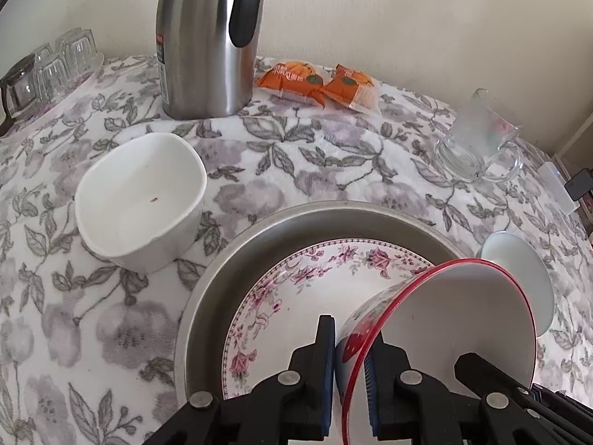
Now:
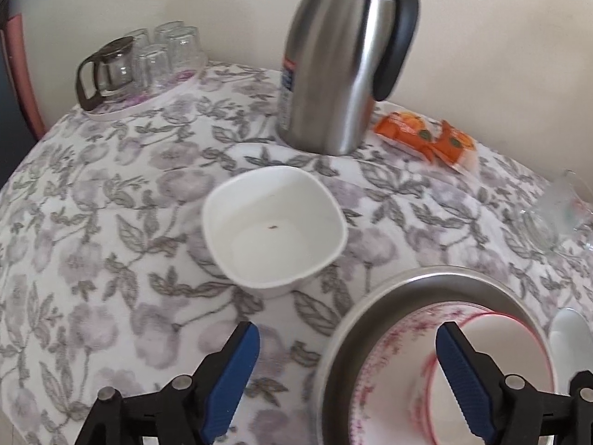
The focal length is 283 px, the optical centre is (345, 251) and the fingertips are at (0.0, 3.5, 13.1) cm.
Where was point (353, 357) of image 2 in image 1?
[221, 321]
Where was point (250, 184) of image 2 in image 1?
[119, 160]
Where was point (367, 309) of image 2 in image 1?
[226, 263]
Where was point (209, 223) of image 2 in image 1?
[81, 208]
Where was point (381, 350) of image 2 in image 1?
[251, 308]
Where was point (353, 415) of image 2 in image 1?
[225, 388]
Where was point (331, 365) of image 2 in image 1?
[191, 334]
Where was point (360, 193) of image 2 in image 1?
[242, 147]
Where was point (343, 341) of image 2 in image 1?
[202, 303]
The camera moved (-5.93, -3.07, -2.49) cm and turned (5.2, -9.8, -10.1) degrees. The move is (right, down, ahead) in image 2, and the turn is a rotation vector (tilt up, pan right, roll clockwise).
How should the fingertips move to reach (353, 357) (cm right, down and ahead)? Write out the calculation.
In image 1: (221, 321)
Lens distortion: too large to triangulate
Depth ≈ 18.1 cm
Right of the camera ≈ 0.5 cm
Down from the camera ≈ 7.1 cm
From the fingertips = (right, down, depth) - fingertips = (0.5, 7.1, 18.1) - (0.0, 3.5, 13.1) = (0.5, 3.6, 5.0) cm
Between the fingers? no
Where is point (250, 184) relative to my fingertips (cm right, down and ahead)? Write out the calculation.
In image 1: (119, 160)
Lens distortion: too large to triangulate
Depth ≈ 23.7 cm
Right of the camera ≈ -8.4 cm
Down from the camera ≈ -6.0 cm
From the fingertips = (right, down, depth) - fingertips = (-8.4, -6.0, 23.7) - (0.0, 3.5, 13.1) = (-8.4, -9.5, 10.6) cm
Between the fingers? no
